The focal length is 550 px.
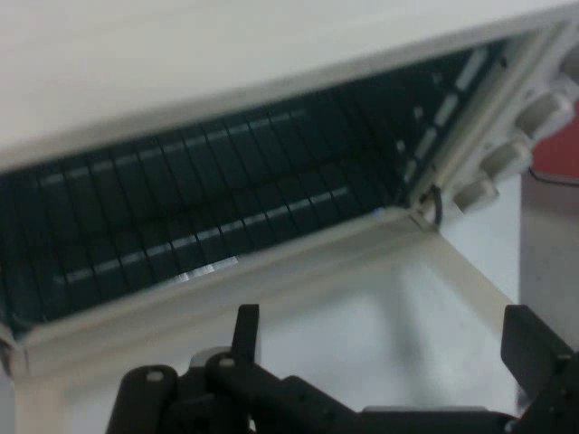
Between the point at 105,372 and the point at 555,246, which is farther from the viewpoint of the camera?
the point at 555,246

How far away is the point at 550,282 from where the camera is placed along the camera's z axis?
1.213 meters

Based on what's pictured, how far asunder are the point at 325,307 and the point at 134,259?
7.51 inches

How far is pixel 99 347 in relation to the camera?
48.5 centimetres

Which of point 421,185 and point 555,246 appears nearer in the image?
point 421,185

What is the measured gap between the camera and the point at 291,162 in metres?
0.591

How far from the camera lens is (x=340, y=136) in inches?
23.82

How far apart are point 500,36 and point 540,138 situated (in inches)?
6.09

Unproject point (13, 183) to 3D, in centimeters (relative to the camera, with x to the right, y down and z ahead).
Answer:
(-26.4, -3.2, 52.7)

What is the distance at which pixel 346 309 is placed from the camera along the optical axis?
0.535 m

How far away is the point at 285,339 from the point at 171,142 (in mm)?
242

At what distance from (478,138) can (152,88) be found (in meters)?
0.288

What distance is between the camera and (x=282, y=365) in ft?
1.665

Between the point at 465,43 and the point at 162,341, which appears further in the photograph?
the point at 162,341

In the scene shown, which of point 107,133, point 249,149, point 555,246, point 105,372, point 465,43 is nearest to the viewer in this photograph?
point 107,133

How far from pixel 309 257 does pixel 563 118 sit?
244 millimetres

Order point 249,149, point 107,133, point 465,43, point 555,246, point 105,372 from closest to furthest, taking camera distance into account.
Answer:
point 107,133
point 465,43
point 105,372
point 249,149
point 555,246

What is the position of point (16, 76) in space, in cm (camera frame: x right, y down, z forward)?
(-12.1, -6.2, 24.4)

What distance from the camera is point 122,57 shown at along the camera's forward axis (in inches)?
10.02

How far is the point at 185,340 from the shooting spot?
0.497m

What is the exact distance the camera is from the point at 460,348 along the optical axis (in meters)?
0.531

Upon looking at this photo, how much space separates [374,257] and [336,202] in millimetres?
86

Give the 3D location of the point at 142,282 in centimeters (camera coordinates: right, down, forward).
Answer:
(-14.0, 6.3, 52.3)
